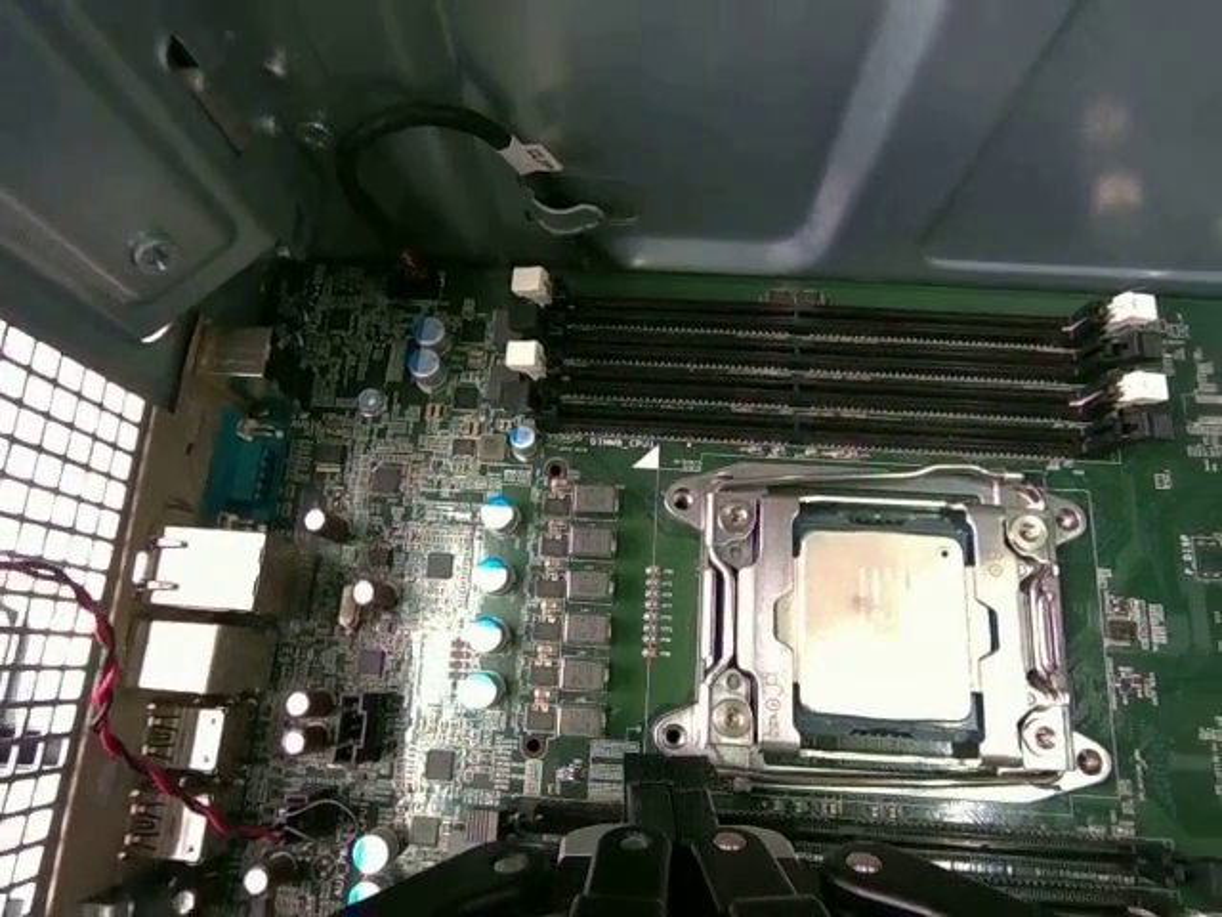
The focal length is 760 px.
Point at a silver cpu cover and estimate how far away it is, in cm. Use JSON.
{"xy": [884, 635], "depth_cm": 17.2}
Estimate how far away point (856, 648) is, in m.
0.171
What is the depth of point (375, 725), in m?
0.172
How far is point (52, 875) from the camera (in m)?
0.138
